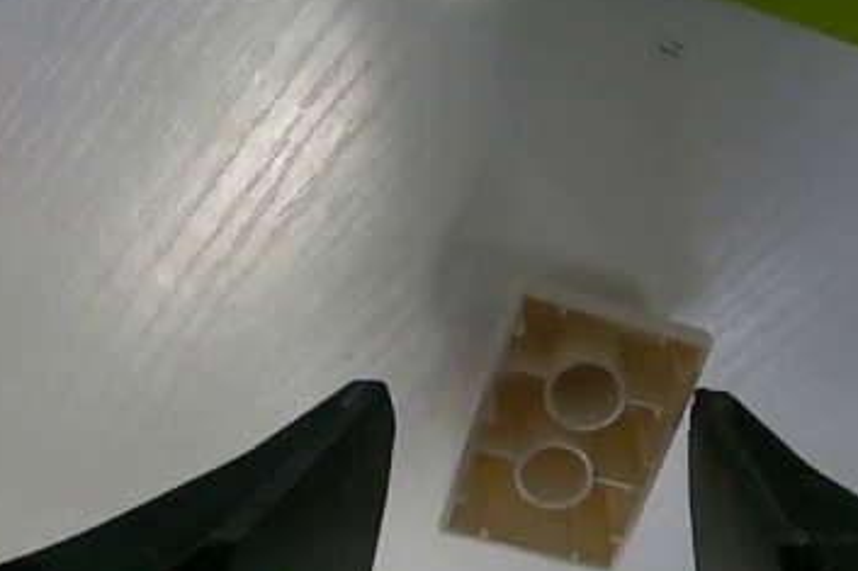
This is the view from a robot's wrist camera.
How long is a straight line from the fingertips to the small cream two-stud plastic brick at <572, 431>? It's 1.0 cm.
